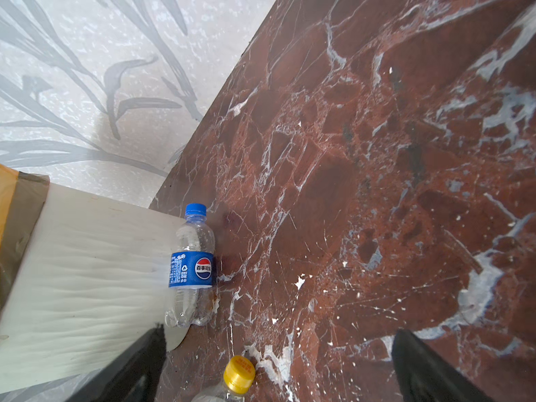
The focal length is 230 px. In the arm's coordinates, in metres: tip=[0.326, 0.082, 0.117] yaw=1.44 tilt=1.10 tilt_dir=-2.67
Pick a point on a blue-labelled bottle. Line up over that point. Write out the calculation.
Blue-labelled bottle: pixel (191, 293)
Spot straight below the gripper: (386, 322)
Error right in the image: about -0.237 m
Error up in the image: about 0.022 m
Image right, in the arm's axes = (cos(yaw), sin(yaw)) = (cos(1.44), sin(1.44)) = (0.130, 0.991)
Image up, in the arm's axes = (-sin(yaw), cos(yaw)) = (-0.991, 0.130)
Move = error right * image right + error up * image up = -0.237 * (0.130, 0.991) + 0.022 * (-0.991, 0.130) = (-0.053, -0.232) m
Goal = tip + move = (0.326, 0.082) + (-0.053, -0.232) = (0.273, -0.150) m
Distance to move = sqrt((-0.053)^2 + (-0.232)^2) = 0.238 m
Already lined up (within 0.02 m)? 0.238 >= 0.02, so no
